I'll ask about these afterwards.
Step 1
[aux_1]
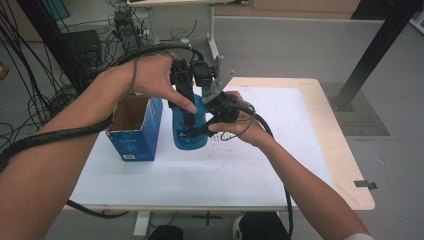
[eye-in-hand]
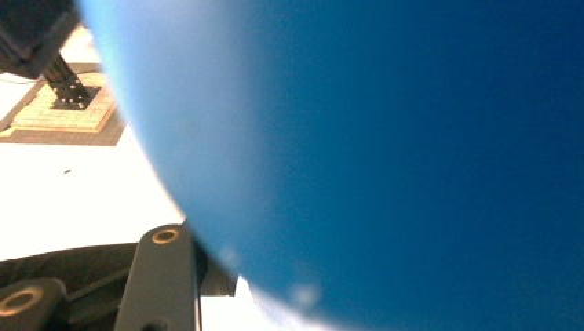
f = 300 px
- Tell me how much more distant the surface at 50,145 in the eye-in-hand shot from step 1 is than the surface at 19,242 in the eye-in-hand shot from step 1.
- 11.2 inches
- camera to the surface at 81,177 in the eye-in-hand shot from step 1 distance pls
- 47.0 inches
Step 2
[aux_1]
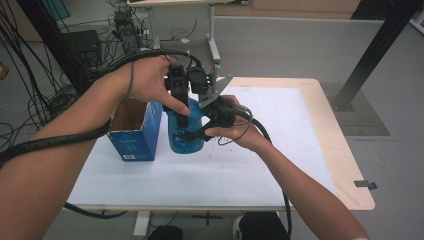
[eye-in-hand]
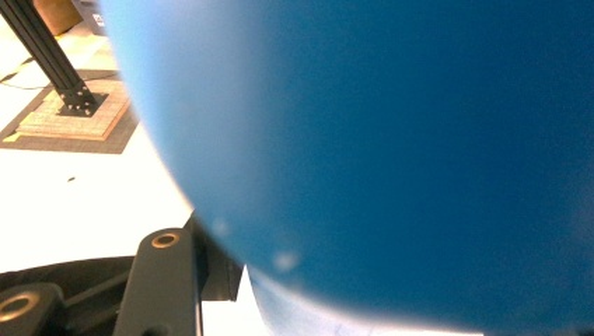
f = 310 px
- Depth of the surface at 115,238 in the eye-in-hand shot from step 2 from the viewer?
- 40.7 inches
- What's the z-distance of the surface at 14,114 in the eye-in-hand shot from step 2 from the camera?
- 58.4 inches
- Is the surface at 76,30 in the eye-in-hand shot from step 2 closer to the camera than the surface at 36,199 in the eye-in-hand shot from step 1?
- no
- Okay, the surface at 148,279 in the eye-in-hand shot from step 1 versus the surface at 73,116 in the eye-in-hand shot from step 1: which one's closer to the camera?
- the surface at 148,279 in the eye-in-hand shot from step 1
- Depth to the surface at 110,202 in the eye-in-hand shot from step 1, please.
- 43.9 inches
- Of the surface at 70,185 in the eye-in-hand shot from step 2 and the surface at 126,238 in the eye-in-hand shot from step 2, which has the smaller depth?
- the surface at 126,238 in the eye-in-hand shot from step 2
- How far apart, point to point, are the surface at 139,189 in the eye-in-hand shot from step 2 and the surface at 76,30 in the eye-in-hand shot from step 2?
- 66.1 inches
